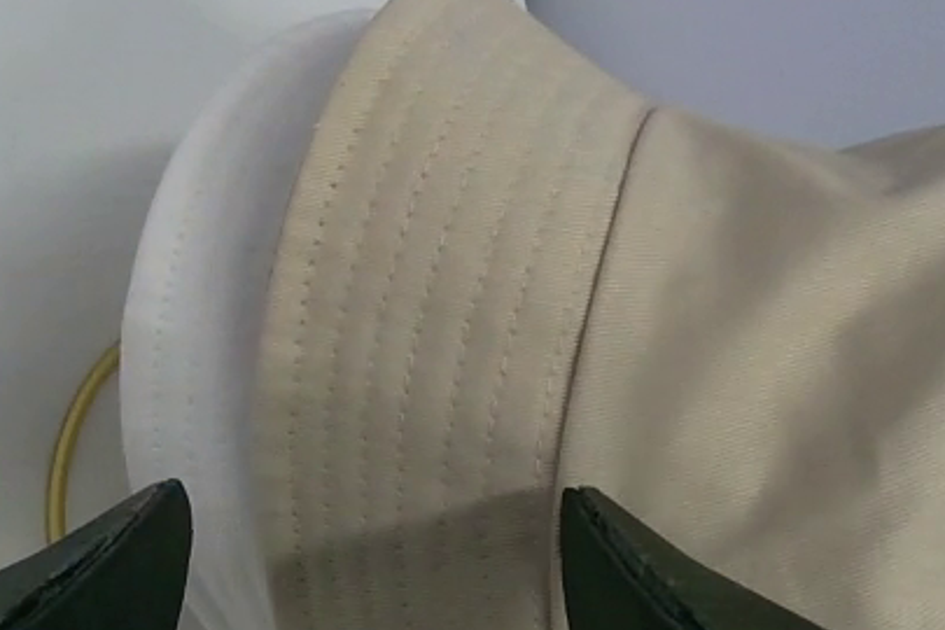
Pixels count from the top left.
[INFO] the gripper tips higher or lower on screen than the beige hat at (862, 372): Lower
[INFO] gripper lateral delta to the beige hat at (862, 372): Right 7.8cm
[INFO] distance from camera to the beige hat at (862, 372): 14.7cm
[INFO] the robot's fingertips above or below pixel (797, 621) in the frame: Above
